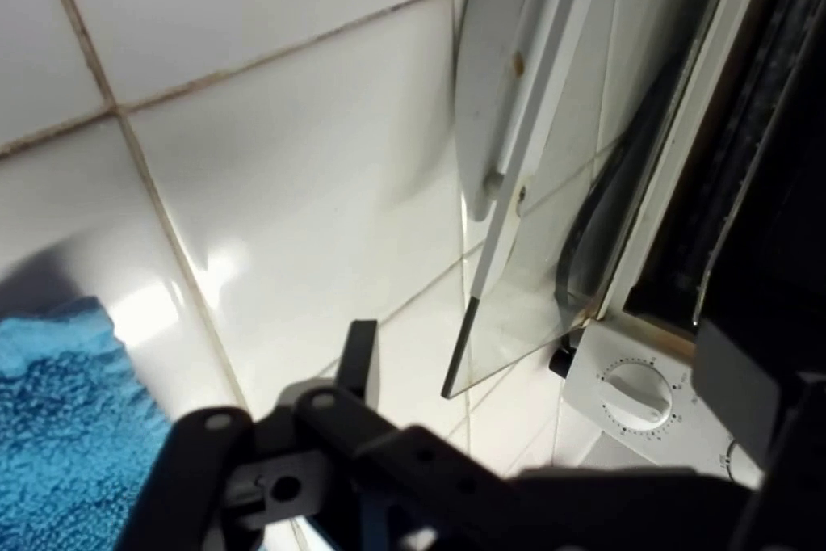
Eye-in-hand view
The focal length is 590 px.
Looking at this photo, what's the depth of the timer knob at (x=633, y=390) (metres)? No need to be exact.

Roughly 0.35 metres.

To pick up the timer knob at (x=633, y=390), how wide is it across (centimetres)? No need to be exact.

Roughly 4 centimetres.

